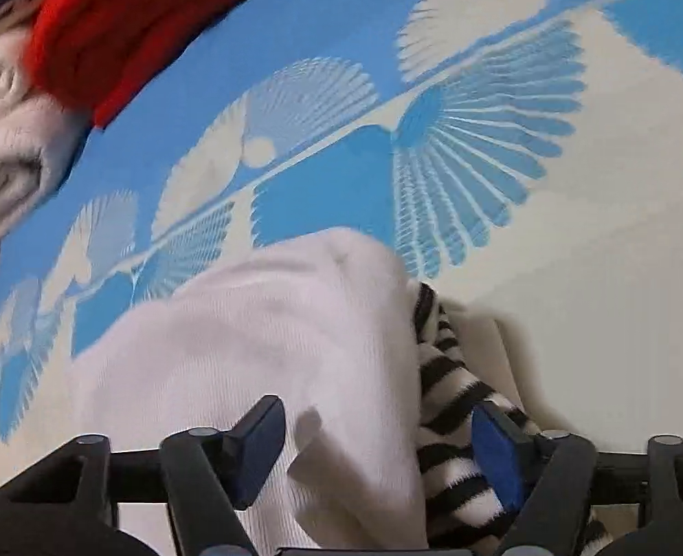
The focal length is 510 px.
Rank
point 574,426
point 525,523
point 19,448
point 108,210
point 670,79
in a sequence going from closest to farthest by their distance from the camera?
point 525,523, point 574,426, point 670,79, point 19,448, point 108,210

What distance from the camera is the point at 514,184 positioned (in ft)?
0.83

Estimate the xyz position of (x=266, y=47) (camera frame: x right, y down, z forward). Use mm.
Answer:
(-88, -263, 544)

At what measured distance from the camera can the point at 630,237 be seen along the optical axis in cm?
20.1

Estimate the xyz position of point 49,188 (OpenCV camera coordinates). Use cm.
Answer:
(-56.1, -17.2, 86.5)

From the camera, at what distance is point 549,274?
21.9 cm

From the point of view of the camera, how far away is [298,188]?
372mm

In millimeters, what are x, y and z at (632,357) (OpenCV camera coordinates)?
(115, 31, 179)

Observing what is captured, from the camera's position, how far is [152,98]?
72.1 centimetres

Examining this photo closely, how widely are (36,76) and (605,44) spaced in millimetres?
834

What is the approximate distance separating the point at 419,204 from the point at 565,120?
0.10 m

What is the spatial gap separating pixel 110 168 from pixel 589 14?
0.65 meters

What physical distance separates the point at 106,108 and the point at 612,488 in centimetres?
92.3

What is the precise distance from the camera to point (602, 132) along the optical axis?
231mm

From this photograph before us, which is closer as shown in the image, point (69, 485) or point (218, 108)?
point (69, 485)

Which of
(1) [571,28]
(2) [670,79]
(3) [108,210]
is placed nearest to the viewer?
(2) [670,79]

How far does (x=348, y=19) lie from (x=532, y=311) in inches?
14.40

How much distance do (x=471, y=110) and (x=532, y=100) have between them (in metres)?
0.04

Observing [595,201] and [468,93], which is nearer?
[595,201]

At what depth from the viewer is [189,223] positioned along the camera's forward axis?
1.488 ft

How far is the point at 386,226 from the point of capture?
298 mm

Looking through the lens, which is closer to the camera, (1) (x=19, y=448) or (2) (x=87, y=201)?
(1) (x=19, y=448)

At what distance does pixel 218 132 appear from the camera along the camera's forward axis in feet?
1.67
